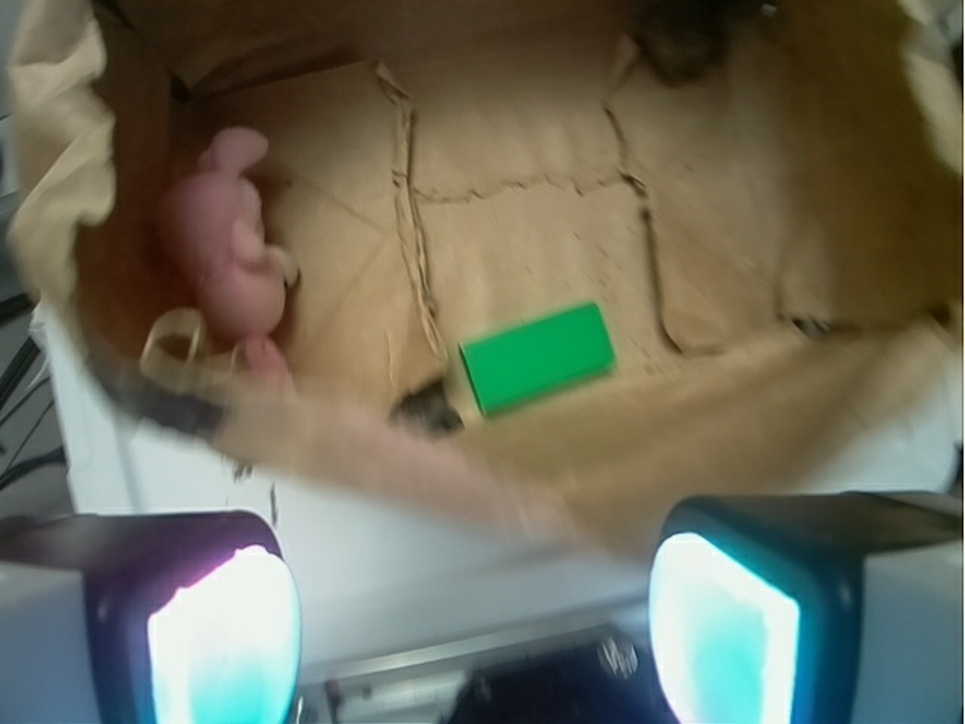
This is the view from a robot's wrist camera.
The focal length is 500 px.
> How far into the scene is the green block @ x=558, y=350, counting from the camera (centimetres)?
Roughly 20.9 centimetres.
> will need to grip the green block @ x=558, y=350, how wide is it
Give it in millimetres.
30 millimetres
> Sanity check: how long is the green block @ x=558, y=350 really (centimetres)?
Roughly 6.2 centimetres.
